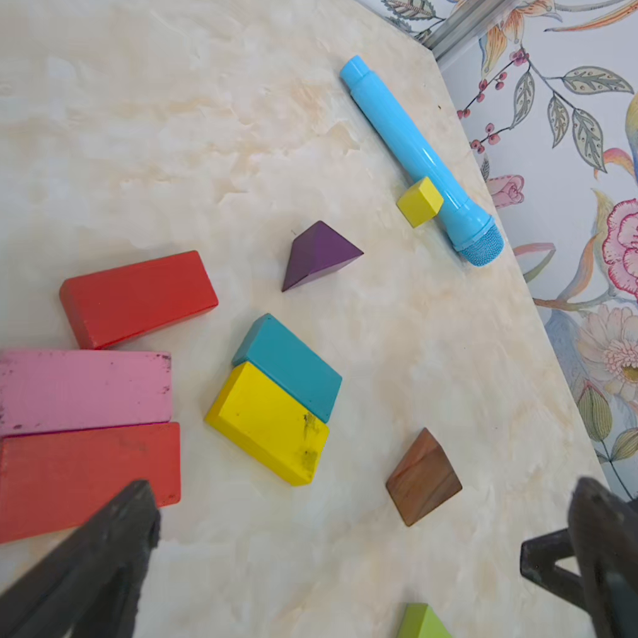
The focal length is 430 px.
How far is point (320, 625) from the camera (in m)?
0.206
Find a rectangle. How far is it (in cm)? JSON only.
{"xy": [58, 391], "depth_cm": 15.6}
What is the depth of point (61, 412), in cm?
15.5
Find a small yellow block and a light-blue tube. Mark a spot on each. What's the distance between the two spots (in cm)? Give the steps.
Small yellow block: pixel (255, 414), depth ≈ 20.7 cm
Light-blue tube: pixel (469, 225), depth ≈ 42.4 cm
Offset in the image plane ≈ 18.9 cm
Depth offset = 42.4 - 20.7 = 21.7 cm
Straight-line distance = √(offset in the image plane² + depth offset²) = √(18.9² + 21.7²) = 28.8 cm
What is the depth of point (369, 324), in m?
0.315
